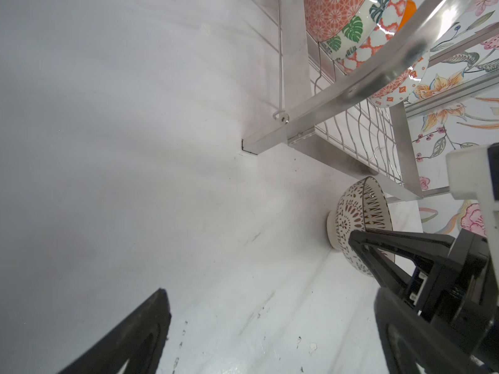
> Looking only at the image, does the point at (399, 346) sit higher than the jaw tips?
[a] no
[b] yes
a
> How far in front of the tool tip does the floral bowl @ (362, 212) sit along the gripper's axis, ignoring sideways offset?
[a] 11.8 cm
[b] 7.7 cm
a
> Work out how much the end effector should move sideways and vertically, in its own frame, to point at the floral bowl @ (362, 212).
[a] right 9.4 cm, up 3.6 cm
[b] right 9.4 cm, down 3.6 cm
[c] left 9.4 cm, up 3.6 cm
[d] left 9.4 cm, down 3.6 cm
b
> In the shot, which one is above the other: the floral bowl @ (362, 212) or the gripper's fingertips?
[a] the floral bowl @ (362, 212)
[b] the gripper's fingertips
a
